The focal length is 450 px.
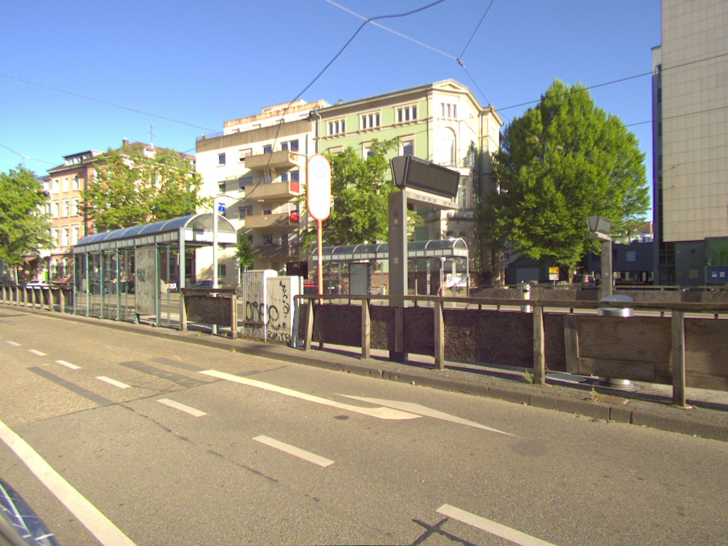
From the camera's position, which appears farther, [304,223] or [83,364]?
[304,223]

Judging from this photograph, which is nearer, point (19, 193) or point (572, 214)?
point (572, 214)

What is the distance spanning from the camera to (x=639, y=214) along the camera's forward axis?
33.8 m

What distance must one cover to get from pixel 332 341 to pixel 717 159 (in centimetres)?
3568

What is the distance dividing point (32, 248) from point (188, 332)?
5526 centimetres

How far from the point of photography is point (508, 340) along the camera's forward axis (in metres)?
5.81

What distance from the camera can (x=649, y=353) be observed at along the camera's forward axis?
4791mm

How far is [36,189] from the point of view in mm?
57113

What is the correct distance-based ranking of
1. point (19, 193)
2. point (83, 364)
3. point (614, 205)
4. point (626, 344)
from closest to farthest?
1. point (626, 344)
2. point (83, 364)
3. point (614, 205)
4. point (19, 193)

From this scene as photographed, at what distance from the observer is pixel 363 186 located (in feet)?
106

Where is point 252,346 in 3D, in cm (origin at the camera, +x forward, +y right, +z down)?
(894, -219, 141)

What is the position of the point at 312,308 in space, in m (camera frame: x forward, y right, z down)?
(8.33, -0.95, 0.63)

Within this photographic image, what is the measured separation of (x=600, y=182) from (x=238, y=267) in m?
27.7

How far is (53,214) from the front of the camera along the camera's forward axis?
60.8 meters

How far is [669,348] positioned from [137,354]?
875 centimetres

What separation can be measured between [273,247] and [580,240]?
25.1m

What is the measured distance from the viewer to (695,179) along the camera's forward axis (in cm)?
3233

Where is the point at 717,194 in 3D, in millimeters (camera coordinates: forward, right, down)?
(31499, 24706, -5282)

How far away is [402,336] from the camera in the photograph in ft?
22.8

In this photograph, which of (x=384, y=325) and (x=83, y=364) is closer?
(x=384, y=325)

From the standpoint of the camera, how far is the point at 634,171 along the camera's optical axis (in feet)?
102

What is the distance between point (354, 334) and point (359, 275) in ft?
50.8

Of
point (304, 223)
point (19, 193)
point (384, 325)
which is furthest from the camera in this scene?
point (19, 193)
